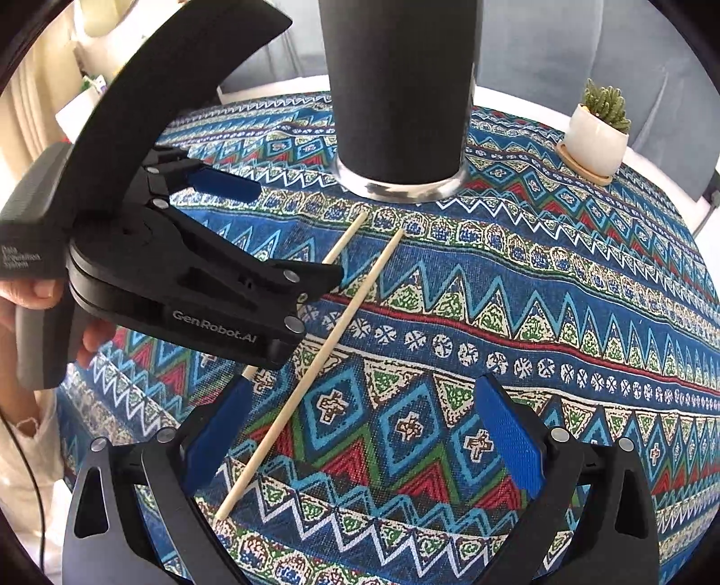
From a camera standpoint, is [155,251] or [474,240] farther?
[474,240]

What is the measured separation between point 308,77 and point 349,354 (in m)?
0.56

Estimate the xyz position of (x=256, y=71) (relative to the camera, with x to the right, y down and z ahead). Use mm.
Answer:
(-225, -501, 424)

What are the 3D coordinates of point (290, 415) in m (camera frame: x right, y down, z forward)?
(-0.031, 0.053, 0.117)

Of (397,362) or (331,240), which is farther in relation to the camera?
(331,240)

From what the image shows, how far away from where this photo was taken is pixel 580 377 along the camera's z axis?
0.11 meters

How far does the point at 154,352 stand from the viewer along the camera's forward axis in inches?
5.49

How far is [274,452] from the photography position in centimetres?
10.9

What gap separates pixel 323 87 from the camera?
1.422 ft

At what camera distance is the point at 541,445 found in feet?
0.20

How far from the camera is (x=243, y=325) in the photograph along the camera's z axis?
7.9 centimetres

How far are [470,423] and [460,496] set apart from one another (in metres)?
0.04

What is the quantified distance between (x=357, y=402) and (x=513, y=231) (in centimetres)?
15.1

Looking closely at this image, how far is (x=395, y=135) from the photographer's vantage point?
152mm

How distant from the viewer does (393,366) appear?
0.419 feet

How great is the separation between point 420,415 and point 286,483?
2.69 inches
